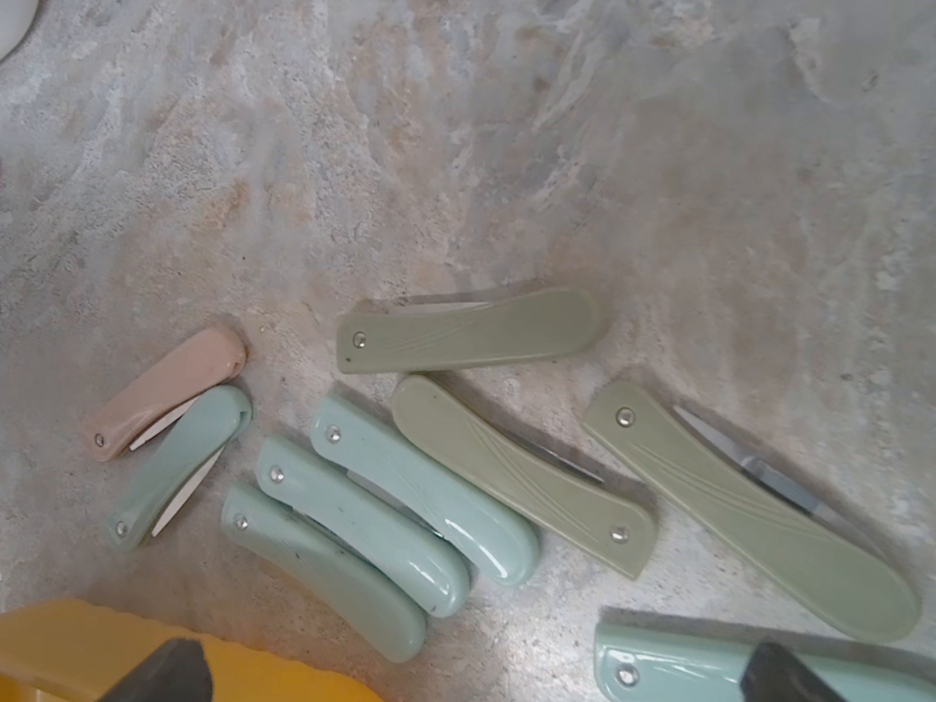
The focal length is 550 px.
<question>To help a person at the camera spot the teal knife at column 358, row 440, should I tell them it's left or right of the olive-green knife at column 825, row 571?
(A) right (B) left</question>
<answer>B</answer>
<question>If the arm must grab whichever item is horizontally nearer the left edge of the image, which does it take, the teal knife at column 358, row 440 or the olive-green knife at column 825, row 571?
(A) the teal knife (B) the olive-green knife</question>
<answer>A</answer>
